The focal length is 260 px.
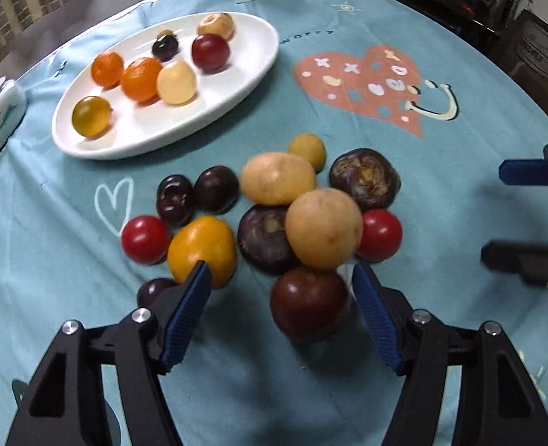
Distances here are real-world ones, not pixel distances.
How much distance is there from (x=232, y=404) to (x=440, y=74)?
36.0cm

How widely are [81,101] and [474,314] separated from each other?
14.05 inches

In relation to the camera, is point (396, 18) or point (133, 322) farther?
point (396, 18)

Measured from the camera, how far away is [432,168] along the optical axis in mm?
176

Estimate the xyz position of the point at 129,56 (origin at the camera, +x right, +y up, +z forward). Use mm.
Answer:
(-191, 208, 251)

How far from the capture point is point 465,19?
49.6cm

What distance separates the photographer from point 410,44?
243mm

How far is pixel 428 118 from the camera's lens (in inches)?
7.74

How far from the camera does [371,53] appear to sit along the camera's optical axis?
0.235 m

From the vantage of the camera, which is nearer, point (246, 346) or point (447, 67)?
point (246, 346)

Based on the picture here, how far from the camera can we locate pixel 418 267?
147mm

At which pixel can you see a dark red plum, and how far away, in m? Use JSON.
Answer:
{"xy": [310, 302], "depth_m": 0.113}

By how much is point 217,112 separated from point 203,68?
0.086 m

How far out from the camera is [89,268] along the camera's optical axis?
0.154m

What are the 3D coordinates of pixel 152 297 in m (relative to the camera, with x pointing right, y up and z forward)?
(-0.065, -0.041, 0.126)

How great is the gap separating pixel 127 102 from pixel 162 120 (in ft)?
0.218

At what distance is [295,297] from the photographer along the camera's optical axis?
0.115m

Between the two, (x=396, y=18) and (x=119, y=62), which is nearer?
(x=119, y=62)
